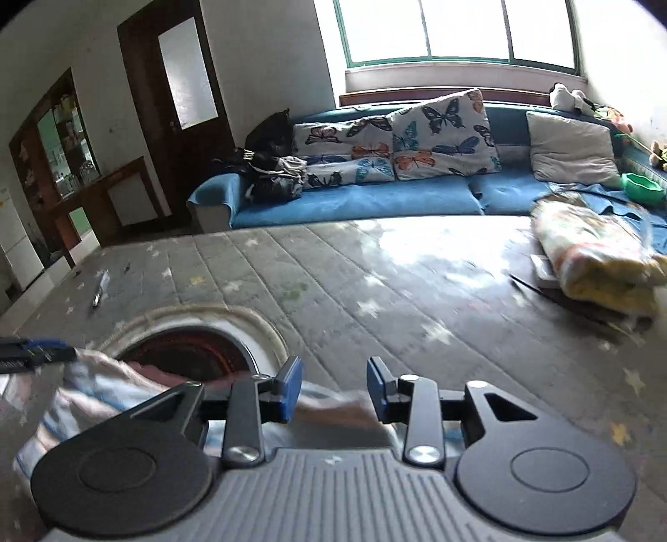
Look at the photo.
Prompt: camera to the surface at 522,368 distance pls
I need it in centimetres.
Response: 21 cm

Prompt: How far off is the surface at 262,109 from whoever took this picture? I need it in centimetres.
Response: 180 cm

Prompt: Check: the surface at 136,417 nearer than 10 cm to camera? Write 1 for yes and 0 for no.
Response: 1

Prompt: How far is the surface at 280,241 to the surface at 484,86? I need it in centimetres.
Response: 238 cm

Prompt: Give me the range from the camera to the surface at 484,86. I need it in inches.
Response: 71 in

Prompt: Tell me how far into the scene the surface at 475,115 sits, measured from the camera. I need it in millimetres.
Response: 1362 mm

